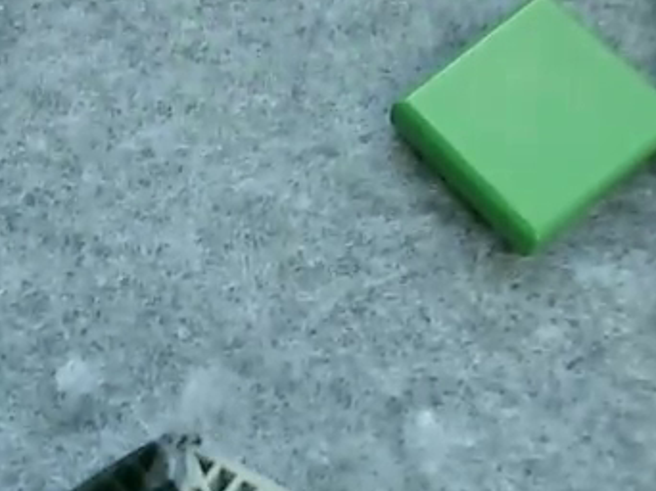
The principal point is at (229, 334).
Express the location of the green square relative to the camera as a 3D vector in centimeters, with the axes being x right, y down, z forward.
5.2, -3.6, 14.7

